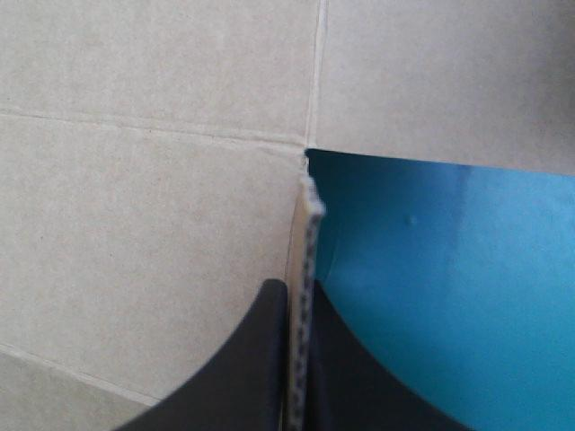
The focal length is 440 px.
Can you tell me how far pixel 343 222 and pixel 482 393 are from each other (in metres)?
0.104

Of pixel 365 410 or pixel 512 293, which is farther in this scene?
pixel 512 293

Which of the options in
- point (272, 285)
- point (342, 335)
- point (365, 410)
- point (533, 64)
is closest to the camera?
point (365, 410)

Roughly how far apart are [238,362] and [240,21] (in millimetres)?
168

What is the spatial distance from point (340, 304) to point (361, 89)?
0.104 meters

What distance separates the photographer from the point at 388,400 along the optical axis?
0.067 meters

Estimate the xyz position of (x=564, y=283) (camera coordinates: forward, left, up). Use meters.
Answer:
(0.195, -0.121, -0.039)

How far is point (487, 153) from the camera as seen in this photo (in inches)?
7.63

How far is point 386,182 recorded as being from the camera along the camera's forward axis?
0.673ft

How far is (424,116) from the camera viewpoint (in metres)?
0.195

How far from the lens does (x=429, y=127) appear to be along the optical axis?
0.196m

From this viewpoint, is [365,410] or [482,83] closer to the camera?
[365,410]

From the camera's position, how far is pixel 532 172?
191 mm

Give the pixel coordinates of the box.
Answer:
(308, 242)

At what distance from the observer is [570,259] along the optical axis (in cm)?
19.3

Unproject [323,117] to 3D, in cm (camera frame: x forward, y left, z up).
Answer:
(20.3, -1.7, 3.6)

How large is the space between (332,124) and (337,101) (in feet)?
0.033

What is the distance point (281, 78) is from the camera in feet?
0.666
